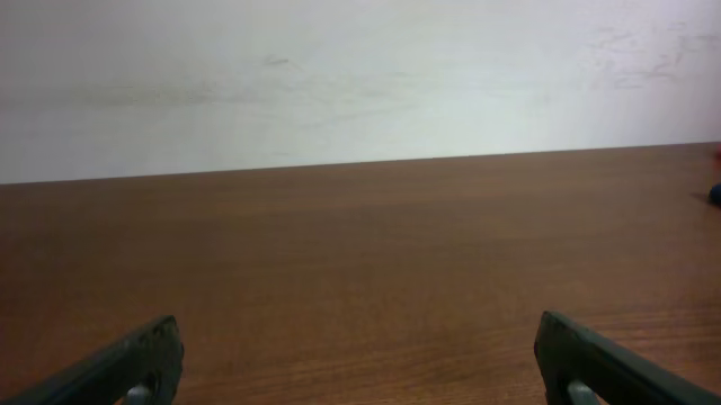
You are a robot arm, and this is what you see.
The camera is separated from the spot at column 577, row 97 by 0.637 m.
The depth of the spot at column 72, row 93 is 0.524 m.
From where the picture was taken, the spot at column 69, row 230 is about 0.455 m away.
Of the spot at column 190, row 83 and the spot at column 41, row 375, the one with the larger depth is the spot at column 190, row 83.
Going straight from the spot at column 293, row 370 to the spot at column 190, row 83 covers 0.450 m.
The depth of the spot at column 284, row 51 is 0.538 m.
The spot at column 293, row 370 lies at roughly 0.282 m from the camera.
